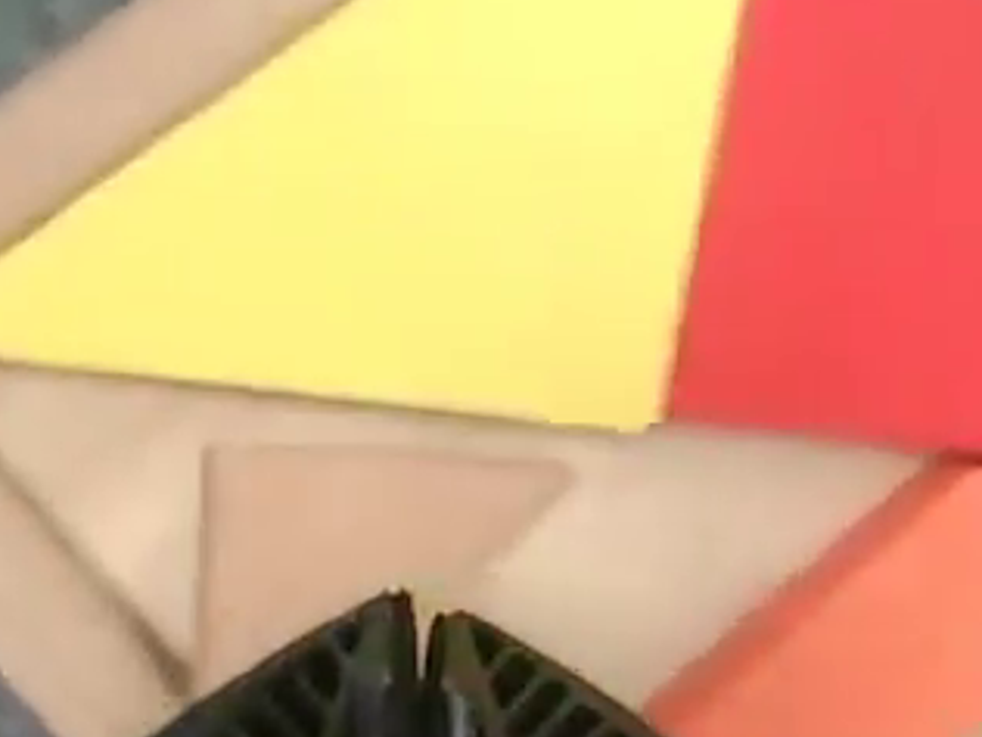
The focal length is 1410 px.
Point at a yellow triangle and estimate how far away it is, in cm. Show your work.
Position in the image: (433, 206)
Edges: (342, 9), (644, 424)
Apparent size = √((644 - 342)² + (424 - 9)²) = 513 px
Real size ≈ 4.9 cm
Distance = focal length × real size / apparent size = 1410 × 4.9 / 513 = 13.5 cm
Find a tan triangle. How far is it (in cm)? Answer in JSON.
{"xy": [309, 530], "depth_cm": 14.1}
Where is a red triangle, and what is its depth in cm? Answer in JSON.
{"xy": [918, 281], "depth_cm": 14.7}
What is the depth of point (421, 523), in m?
0.144
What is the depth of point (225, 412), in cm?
13.6
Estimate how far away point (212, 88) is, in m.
0.125
